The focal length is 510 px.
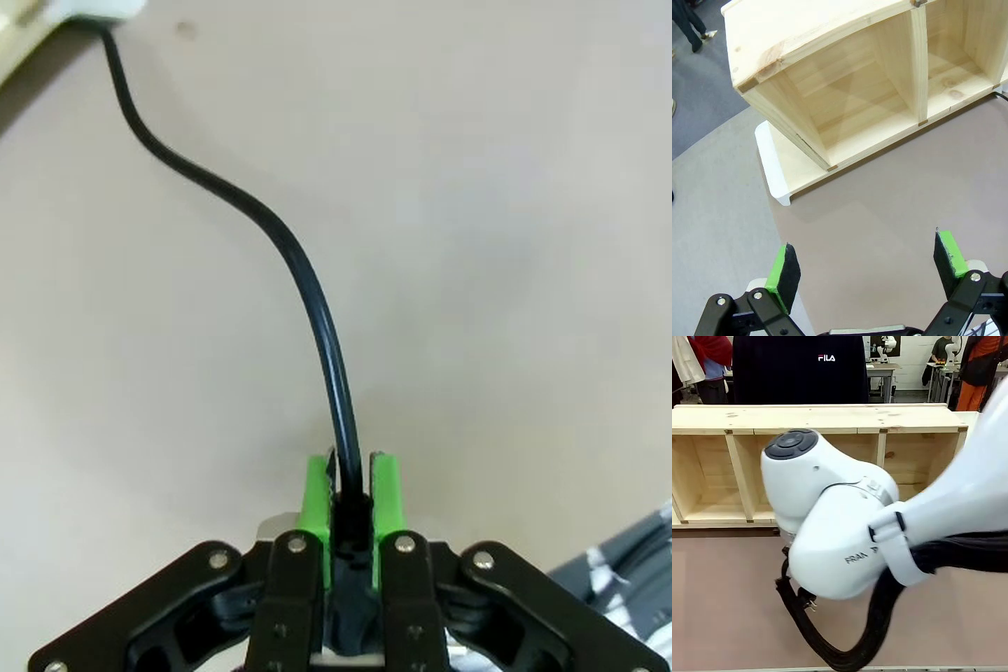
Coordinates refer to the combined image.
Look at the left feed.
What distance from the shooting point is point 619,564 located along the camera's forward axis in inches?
14.27

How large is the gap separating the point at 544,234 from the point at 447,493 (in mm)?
136

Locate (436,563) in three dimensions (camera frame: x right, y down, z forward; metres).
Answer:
(0.021, 0.048, 0.099)

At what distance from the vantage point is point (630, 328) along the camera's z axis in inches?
8.63

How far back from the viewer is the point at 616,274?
218 mm

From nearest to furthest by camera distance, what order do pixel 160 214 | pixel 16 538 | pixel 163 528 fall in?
pixel 160 214 → pixel 163 528 → pixel 16 538

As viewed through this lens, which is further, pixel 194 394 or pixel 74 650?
pixel 194 394

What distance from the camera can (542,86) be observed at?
21.2 cm

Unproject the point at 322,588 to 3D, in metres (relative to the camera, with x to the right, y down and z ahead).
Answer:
(-0.003, 0.051, 0.093)

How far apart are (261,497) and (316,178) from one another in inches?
6.60

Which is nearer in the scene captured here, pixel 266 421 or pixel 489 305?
pixel 489 305

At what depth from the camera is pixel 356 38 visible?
0.224m

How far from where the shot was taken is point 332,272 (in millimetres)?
241

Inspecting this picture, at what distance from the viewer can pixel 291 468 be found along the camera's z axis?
0.256 m

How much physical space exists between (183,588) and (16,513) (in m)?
0.300

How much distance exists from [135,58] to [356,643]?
0.974 feet

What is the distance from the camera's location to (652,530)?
358 mm
